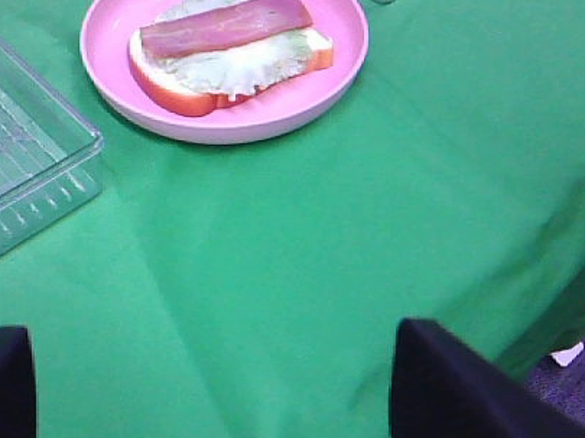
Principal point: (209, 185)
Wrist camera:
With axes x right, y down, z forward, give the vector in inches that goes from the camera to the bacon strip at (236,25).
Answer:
0.8, -4.6, 20.5
